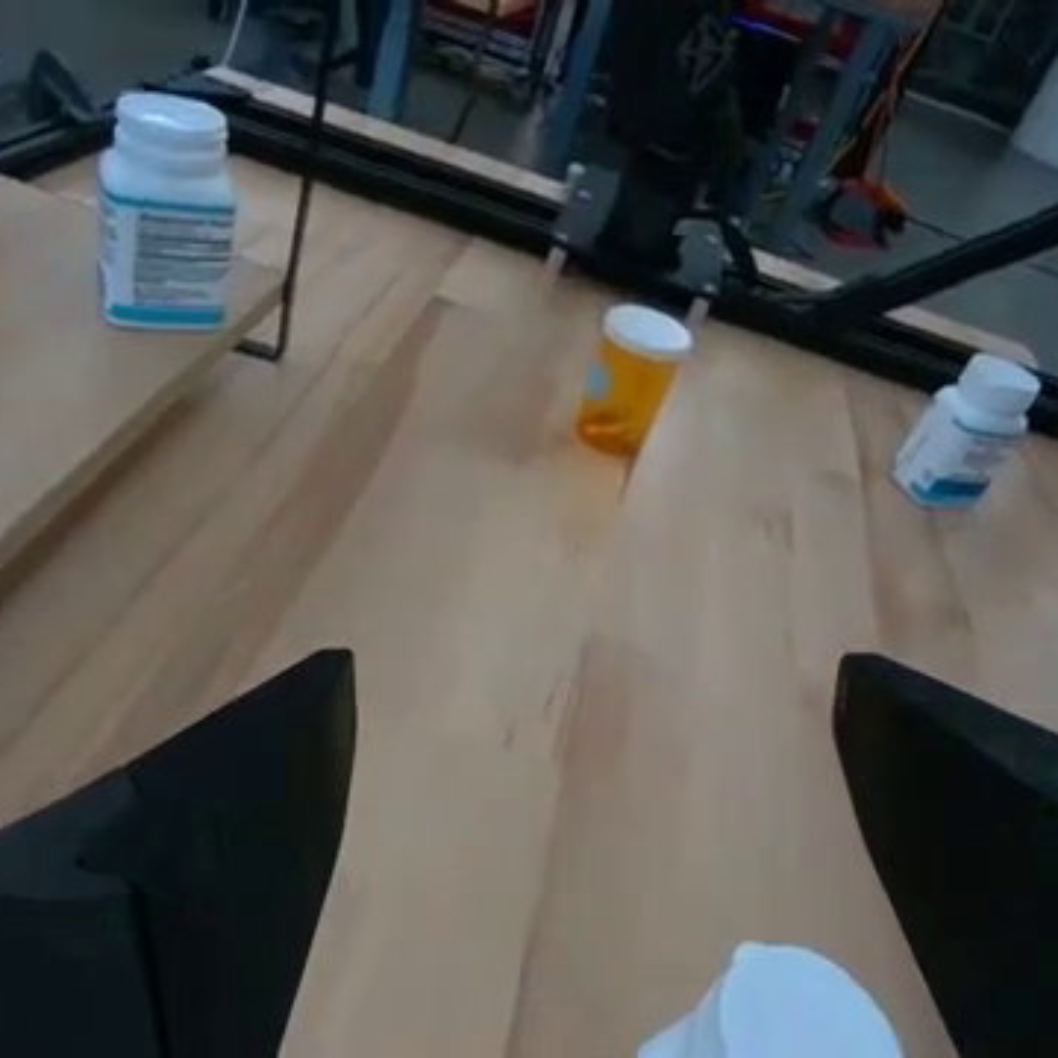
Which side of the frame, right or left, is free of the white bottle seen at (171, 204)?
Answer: right
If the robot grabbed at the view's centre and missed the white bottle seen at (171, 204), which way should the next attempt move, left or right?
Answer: left
